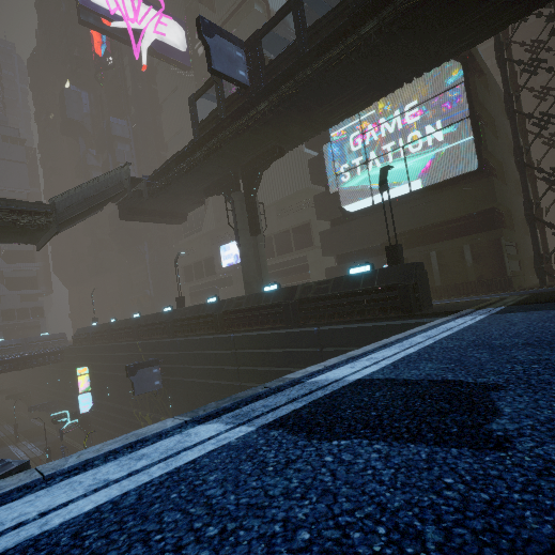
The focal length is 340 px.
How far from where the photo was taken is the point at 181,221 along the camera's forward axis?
32.8 m

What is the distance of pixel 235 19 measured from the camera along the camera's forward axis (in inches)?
1621

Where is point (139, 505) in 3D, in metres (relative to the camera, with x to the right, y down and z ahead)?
(-0.80, 1.32, 1.87)

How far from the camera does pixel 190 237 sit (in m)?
48.1

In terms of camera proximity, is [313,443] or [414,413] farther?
[414,413]

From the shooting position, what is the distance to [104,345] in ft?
107

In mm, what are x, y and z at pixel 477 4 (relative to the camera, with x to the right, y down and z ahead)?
(7391, -10113, 13789)

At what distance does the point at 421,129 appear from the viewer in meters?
22.5

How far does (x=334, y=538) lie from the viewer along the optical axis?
4.71 ft

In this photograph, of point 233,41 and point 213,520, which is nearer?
point 213,520

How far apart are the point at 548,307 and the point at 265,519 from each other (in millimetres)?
10273

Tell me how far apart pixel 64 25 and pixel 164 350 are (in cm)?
7692

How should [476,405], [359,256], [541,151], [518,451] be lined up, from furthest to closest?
1. [541,151]
2. [359,256]
3. [476,405]
4. [518,451]

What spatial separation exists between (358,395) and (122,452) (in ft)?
7.56

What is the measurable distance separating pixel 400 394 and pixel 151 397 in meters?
27.6

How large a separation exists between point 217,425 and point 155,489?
1.11 m

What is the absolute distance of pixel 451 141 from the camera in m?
21.4

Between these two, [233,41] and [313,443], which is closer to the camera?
[313,443]

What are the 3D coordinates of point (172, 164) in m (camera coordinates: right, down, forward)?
(-7.34, -7.78, 23.75)

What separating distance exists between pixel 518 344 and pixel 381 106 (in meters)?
23.2

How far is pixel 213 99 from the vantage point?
23877mm

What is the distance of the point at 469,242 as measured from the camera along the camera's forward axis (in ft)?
69.4

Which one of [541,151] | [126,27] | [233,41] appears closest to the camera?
[233,41]
